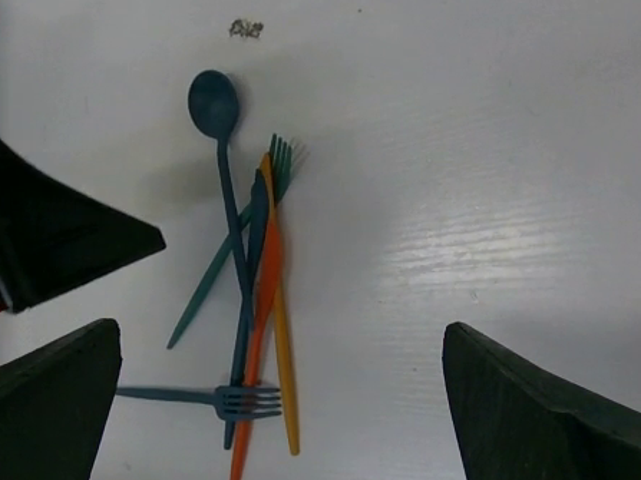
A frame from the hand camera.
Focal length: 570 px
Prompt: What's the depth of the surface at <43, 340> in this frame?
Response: 0.50 m, roughly.

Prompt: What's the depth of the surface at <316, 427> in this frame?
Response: 0.34 m, roughly.

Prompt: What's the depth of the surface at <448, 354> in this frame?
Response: 0.14 m, roughly.

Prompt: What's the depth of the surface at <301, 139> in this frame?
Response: 0.35 m, roughly.

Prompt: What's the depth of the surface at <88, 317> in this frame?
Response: 0.46 m, roughly.

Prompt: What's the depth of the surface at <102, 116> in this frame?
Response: 0.46 m, roughly.

